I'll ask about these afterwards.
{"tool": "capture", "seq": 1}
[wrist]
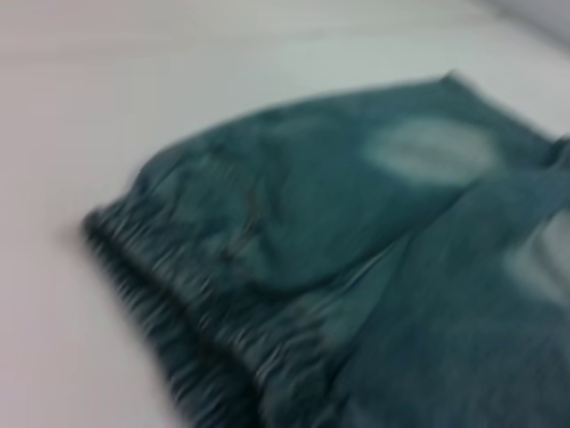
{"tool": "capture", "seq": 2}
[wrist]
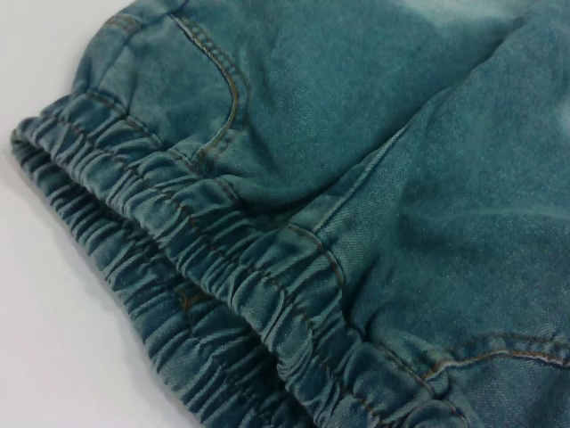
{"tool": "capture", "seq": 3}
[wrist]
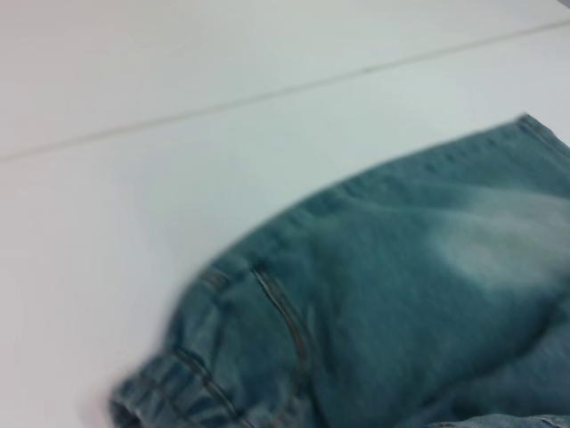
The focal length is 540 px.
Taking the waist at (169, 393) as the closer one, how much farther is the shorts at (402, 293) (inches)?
3.5 inches
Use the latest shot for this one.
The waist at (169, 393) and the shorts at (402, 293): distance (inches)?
6.7 inches
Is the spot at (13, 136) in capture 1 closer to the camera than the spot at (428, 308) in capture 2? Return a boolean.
false
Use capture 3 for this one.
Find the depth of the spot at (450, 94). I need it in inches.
22.9 inches
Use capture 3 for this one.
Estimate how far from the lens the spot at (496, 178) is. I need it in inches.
19.2 inches
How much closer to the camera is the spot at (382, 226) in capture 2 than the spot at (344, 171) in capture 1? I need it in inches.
7.1 inches
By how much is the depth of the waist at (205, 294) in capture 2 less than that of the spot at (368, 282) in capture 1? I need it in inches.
4.7 inches
